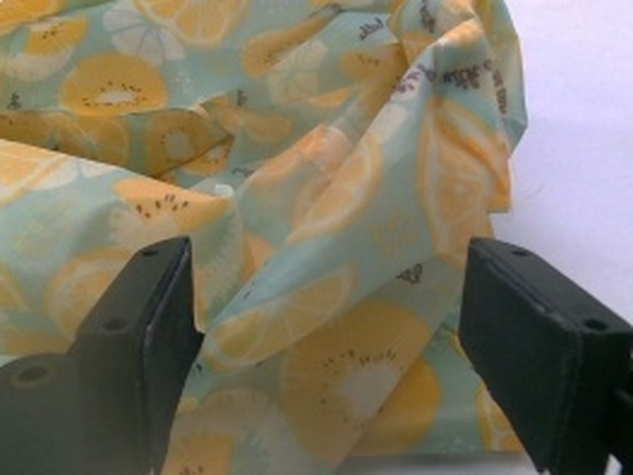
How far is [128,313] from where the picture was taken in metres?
0.07

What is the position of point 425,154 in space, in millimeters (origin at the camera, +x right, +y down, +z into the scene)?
(27, -21, 132)

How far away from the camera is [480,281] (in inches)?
3.77

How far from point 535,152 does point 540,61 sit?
0.10 meters

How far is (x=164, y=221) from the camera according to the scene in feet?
0.43

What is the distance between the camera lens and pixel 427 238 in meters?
0.14

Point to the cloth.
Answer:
[171,171]

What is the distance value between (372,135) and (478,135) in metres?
0.03

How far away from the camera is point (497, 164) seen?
149 mm

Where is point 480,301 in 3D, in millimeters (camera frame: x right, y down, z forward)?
(29, 12, 96)

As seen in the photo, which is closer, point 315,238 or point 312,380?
point 315,238

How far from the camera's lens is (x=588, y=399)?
2.89 inches

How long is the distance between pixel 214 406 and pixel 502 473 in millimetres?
86

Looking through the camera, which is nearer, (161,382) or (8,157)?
(161,382)

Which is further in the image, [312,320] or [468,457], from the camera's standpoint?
[468,457]

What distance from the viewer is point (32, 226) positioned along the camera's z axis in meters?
0.14

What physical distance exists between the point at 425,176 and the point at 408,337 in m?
0.05

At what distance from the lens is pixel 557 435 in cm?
7.6
